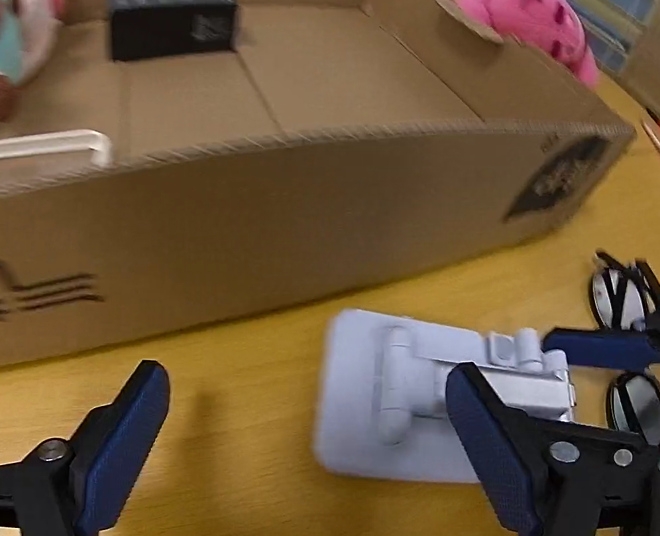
Input: How far does the camera sit from the point at [457, 248]? A rough figure will do.
Output: 191 mm
Input: How far does the camera sit from the point at [12, 322]? A rough figure will do.
Output: 104 mm
Input: How far does the camera sit from the point at [234, 526]? A rough figure will do.
Output: 117 mm
Input: How far does the camera sit from the point at [388, 358]? A rough figure will do.
Output: 148 mm
Input: How far does the camera sit from the point at [223, 443]? A rough figure will do.
Output: 134 mm
